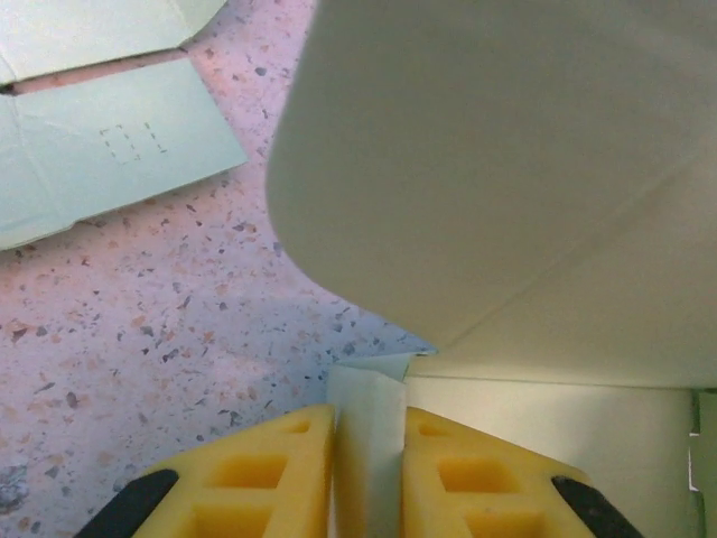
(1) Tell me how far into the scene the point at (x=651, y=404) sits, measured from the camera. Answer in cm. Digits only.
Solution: 15.5
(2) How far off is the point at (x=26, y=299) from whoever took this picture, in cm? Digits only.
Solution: 9.8
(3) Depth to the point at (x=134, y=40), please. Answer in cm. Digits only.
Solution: 11.7
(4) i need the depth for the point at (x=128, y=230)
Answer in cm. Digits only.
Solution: 11.0
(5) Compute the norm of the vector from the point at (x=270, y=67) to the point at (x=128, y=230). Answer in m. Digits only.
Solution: 0.068
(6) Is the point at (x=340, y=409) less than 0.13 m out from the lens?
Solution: Yes
